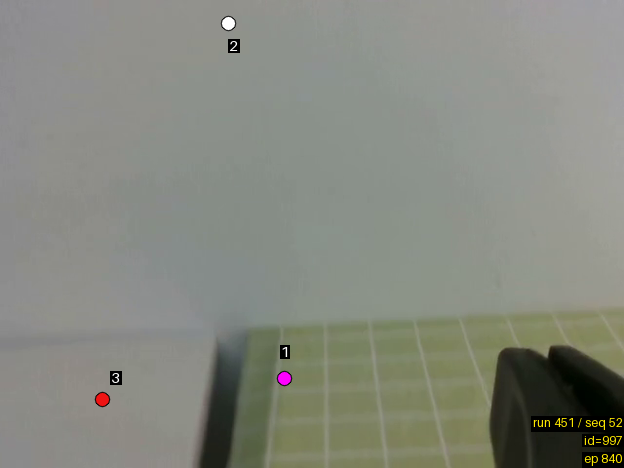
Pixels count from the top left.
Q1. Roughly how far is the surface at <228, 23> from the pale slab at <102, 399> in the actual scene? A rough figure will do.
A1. 38 cm

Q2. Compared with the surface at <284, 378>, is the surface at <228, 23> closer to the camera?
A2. yep

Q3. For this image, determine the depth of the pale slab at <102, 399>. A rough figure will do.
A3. 59 cm

